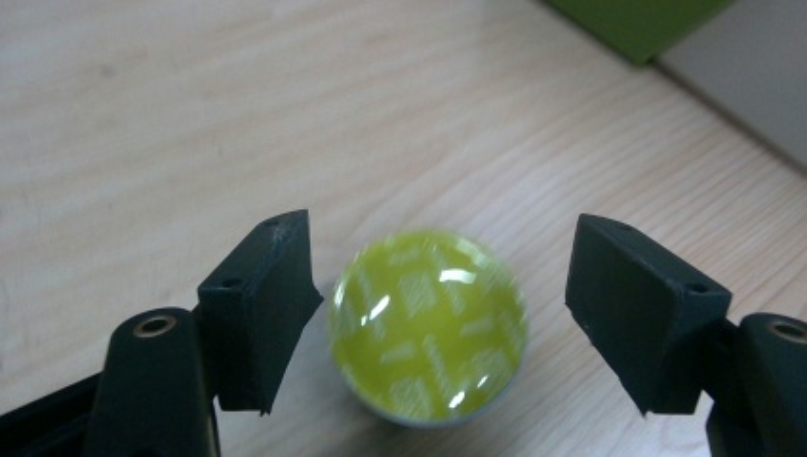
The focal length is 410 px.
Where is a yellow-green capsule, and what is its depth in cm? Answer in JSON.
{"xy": [427, 322], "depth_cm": 10.8}
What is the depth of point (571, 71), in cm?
21.7
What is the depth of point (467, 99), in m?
0.205
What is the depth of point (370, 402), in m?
0.104
